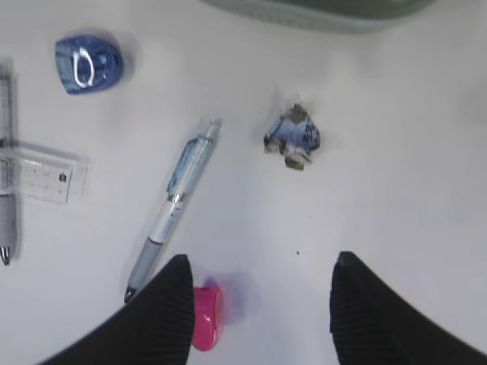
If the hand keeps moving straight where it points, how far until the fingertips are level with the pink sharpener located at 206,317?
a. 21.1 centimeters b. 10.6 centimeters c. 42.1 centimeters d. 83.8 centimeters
b.
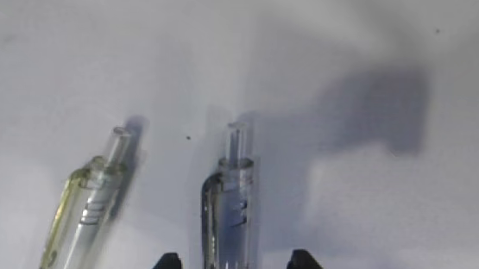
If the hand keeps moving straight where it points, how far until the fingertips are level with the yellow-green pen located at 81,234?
1.3 centimeters
